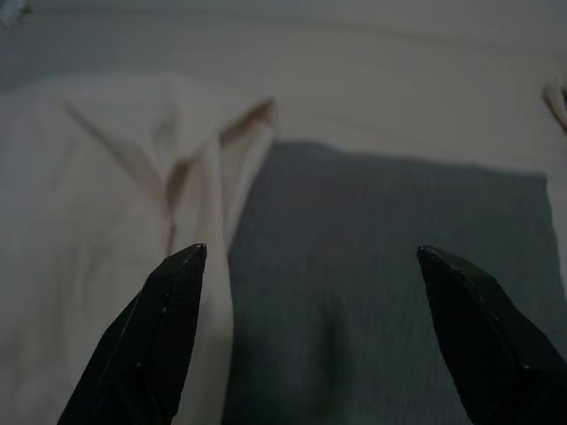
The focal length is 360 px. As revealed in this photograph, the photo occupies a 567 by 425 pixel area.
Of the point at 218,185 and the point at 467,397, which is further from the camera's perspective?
the point at 218,185

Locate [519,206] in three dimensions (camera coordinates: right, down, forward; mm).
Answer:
(177, -1, 270)

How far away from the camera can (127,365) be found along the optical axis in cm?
6.5

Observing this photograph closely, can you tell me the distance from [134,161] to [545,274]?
271mm

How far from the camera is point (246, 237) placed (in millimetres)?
239

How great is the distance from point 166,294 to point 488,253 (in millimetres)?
232

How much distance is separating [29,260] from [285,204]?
0.152m

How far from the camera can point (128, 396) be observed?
0.066 m

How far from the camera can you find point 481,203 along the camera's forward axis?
270 millimetres

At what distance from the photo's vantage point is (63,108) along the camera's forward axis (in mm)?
215

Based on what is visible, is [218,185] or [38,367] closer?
[38,367]

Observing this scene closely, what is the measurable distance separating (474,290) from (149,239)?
0.166 meters

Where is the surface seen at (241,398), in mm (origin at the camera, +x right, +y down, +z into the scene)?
(-23, 106, 200)

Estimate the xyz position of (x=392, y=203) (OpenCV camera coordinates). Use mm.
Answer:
(80, -4, 263)

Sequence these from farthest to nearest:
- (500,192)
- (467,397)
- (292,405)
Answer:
(500,192), (292,405), (467,397)

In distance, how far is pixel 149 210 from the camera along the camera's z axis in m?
0.206

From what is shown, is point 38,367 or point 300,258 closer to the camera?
point 38,367

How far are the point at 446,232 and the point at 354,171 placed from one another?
0.080 metres

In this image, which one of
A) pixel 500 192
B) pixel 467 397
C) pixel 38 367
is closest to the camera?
pixel 467 397

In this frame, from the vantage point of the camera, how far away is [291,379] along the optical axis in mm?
206

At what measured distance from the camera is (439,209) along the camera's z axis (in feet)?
0.863

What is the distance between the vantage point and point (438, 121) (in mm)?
498

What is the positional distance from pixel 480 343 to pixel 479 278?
1.6 centimetres
